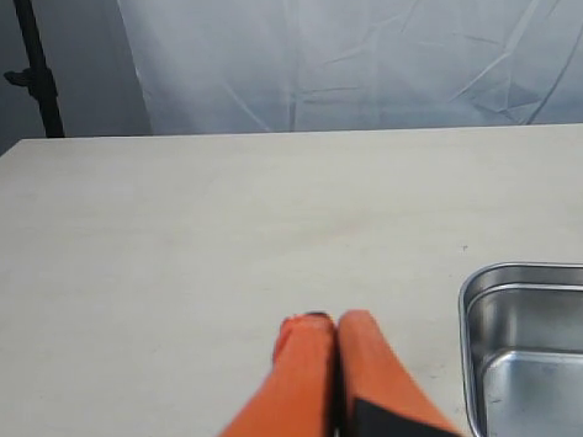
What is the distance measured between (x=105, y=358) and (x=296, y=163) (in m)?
0.291

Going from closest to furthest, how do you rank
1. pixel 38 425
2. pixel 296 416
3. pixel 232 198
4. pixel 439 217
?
1. pixel 296 416
2. pixel 38 425
3. pixel 439 217
4. pixel 232 198

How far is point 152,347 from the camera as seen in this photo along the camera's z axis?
0.417 metres

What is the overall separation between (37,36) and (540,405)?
635 millimetres

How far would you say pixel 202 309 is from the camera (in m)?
0.445

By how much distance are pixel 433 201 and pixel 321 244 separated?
0.117 meters

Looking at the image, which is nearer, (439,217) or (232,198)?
(439,217)

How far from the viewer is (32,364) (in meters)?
0.415

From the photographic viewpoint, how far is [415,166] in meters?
0.597

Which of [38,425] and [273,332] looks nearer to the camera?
[38,425]

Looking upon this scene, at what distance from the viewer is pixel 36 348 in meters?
0.428

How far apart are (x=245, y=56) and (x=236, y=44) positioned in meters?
0.017

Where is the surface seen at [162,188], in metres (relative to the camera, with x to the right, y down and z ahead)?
(-0.126, -0.029, 0.603)

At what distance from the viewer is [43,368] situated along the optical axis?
1.350 ft

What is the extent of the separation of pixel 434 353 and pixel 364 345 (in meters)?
0.305

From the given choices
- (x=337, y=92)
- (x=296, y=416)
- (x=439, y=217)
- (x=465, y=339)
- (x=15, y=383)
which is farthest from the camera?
(x=337, y=92)

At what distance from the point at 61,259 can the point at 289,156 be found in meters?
0.245

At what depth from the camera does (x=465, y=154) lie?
61.0cm

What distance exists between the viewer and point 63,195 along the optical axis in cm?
61.1

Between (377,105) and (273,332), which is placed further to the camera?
(377,105)

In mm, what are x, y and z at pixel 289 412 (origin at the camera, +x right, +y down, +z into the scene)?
(0, 26, 81)

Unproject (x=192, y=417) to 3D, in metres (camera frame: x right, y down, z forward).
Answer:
(-0.057, 0.116, 0.365)

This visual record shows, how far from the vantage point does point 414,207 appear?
53.4cm
